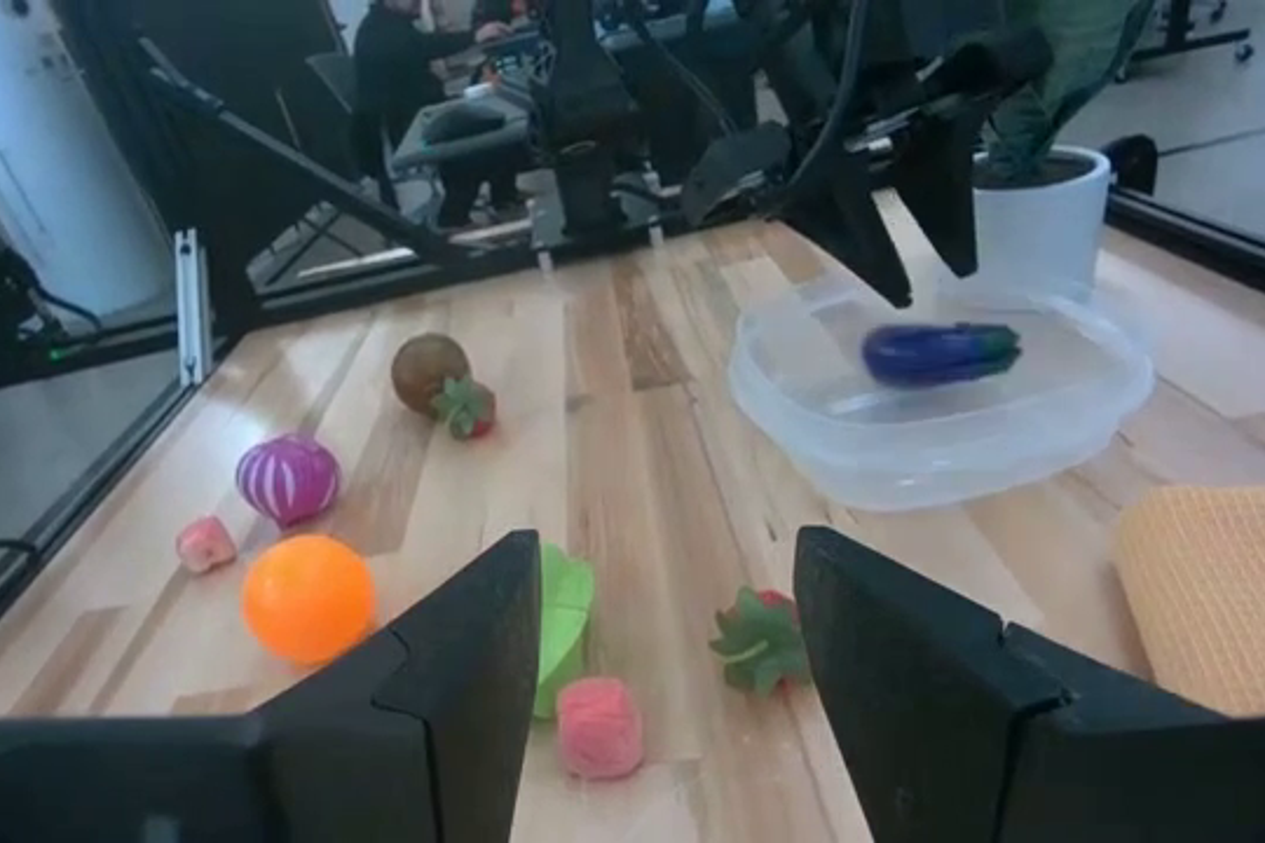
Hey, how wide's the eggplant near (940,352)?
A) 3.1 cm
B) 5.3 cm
A)
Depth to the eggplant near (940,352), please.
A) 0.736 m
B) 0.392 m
B)
